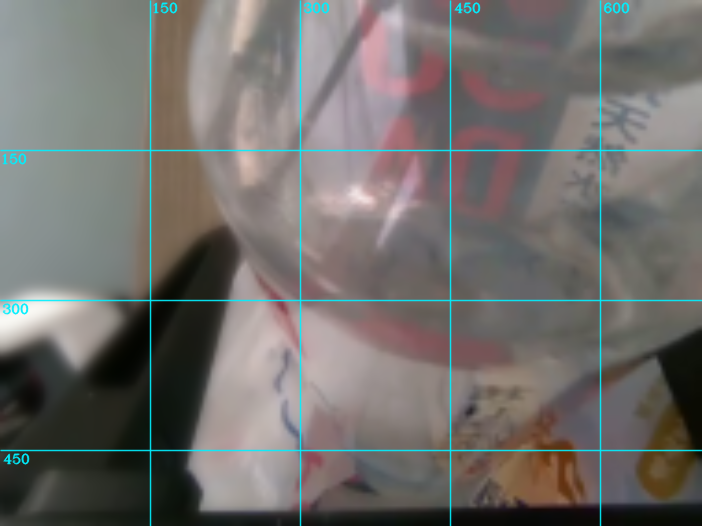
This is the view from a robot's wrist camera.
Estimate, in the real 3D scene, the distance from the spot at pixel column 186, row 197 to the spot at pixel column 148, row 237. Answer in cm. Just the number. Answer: 2.5
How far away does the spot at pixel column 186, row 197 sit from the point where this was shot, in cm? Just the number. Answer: 23.2
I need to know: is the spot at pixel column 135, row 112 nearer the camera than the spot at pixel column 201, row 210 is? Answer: Nope.
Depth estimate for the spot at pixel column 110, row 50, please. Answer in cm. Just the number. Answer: 102.4
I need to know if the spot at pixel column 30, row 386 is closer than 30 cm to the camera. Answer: Nope.
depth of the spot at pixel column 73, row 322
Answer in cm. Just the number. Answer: 70.2
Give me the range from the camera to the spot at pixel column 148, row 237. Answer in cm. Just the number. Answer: 23.0
